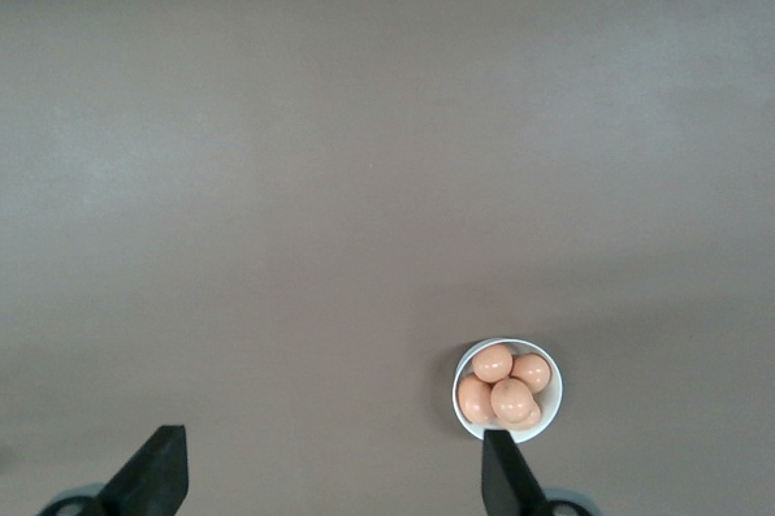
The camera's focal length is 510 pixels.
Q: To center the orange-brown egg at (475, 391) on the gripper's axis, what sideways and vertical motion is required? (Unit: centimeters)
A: 12.3 cm to the right, 12.6 cm down
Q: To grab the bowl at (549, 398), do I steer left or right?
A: right
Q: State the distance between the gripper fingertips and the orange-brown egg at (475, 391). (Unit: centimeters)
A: 39.7 cm
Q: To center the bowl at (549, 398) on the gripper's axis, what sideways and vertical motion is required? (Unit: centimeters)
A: 20.3 cm to the right, 13.4 cm down
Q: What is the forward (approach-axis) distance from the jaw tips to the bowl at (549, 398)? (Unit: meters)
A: 0.357 m
